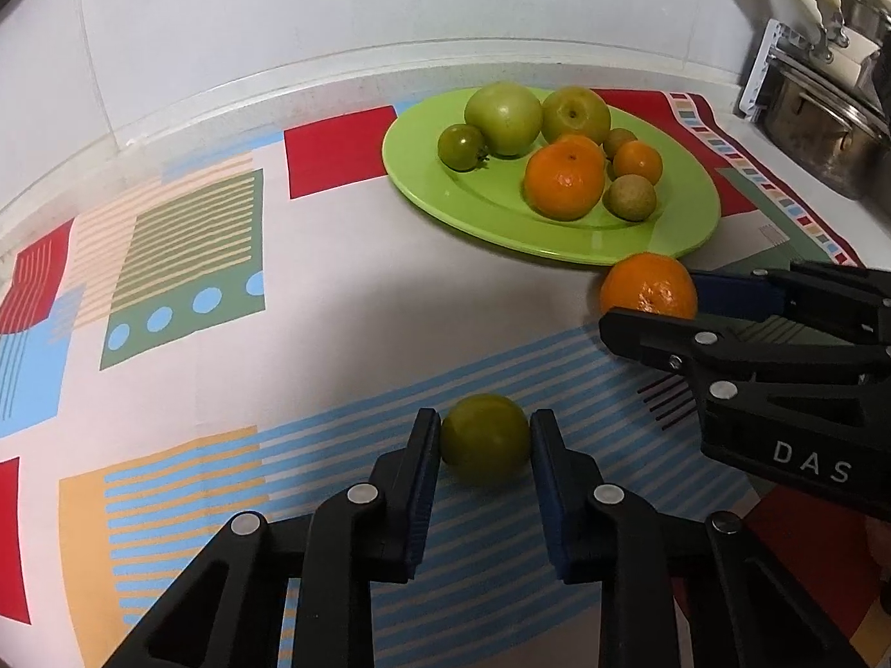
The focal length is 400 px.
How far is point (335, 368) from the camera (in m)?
0.145
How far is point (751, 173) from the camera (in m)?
0.297
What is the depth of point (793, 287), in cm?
12.1
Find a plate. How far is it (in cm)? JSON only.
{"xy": [425, 184], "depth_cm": 19.5}
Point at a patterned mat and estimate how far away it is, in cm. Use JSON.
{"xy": [188, 242], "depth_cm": 18.3}
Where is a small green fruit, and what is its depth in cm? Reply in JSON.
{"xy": [485, 440], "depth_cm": 10.6}
